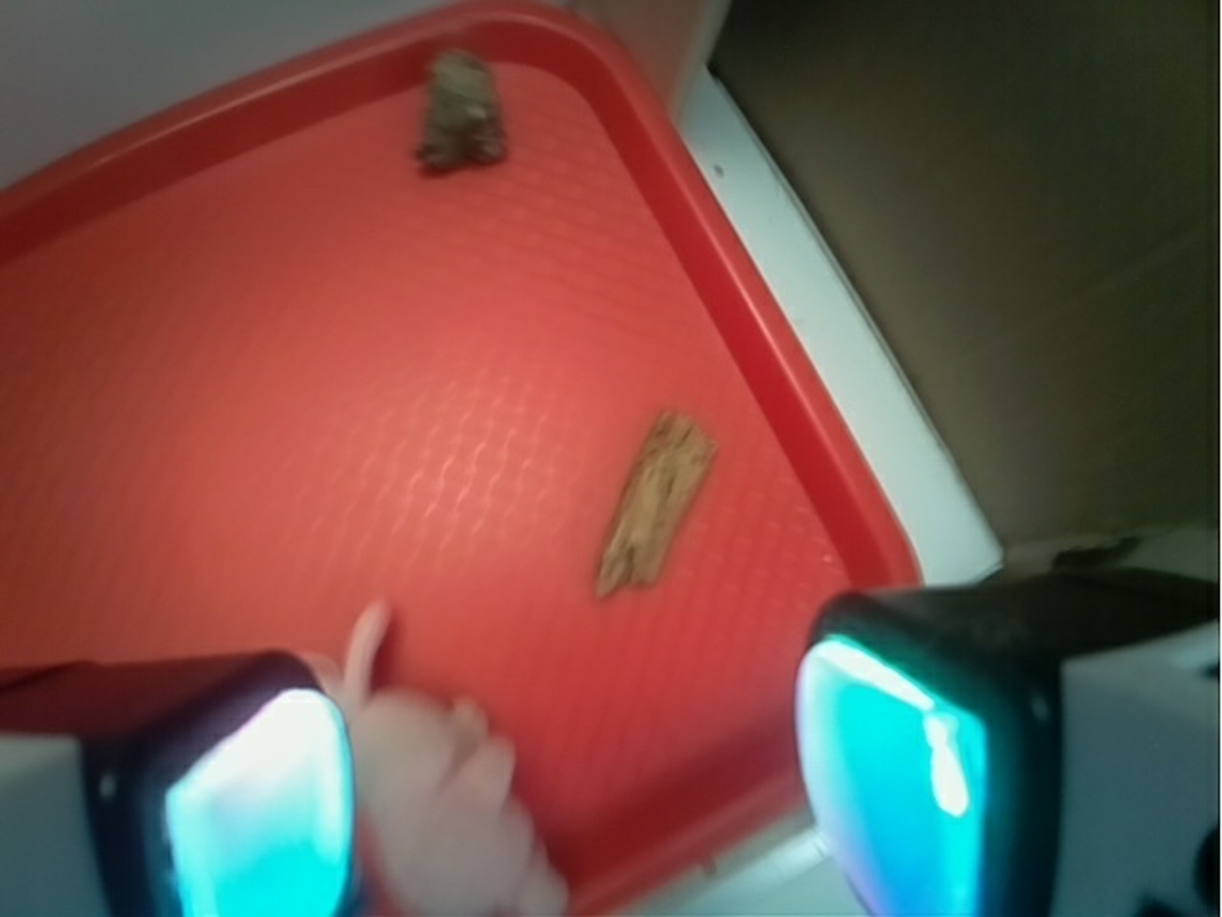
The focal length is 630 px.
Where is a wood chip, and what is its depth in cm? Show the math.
Pixel: (657, 505)
Endpoints: (614, 593), (693, 419)
Size in pixels = sqrt((693 - 614)^2 + (593 - 419)^2) = 191 px
Actual size: about 6.8 cm
Distance = focal length * actual size / size in pixels = 630 * 6.8 / 191 = 22.4 cm
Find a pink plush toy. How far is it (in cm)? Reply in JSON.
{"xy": [449, 795], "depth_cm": 17.9}
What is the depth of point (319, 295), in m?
0.229
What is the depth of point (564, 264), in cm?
24.1
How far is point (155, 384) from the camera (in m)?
0.217
